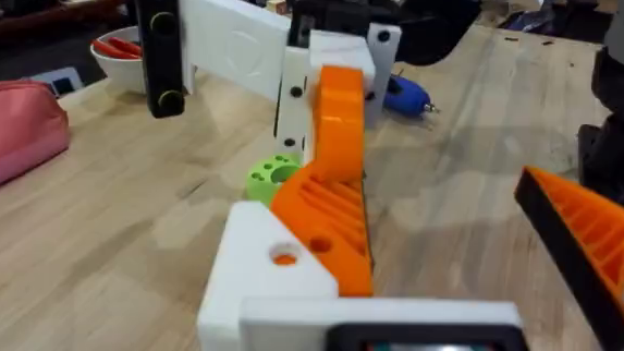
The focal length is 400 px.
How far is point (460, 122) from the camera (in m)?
0.55
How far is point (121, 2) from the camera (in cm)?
146.8
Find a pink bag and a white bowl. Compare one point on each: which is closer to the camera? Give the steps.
Pink bag: pixel (29, 134), depth ~ 44.4 cm
White bowl: pixel (122, 69), depth ~ 53.5 cm
Compare the depths: 44.4 < 53.5
Answer: pink bag
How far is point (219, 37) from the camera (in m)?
0.28
